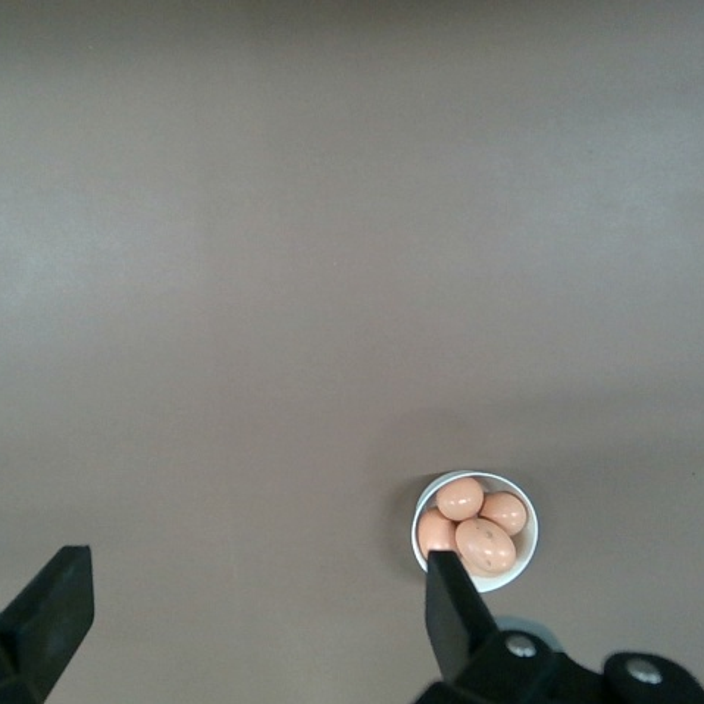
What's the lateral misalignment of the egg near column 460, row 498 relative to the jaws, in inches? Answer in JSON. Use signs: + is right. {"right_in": 6.4}
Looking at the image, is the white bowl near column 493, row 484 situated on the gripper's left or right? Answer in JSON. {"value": "right"}
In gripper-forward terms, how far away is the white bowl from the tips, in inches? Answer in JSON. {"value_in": 14.8}
